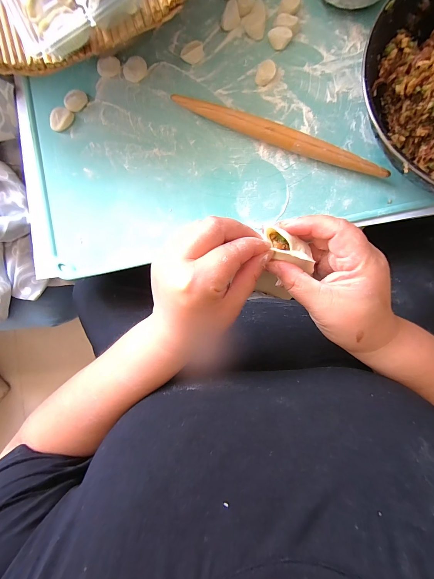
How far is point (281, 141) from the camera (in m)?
0.353
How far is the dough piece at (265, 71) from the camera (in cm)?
37.3
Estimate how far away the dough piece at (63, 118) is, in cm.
41.0
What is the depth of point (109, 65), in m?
0.400
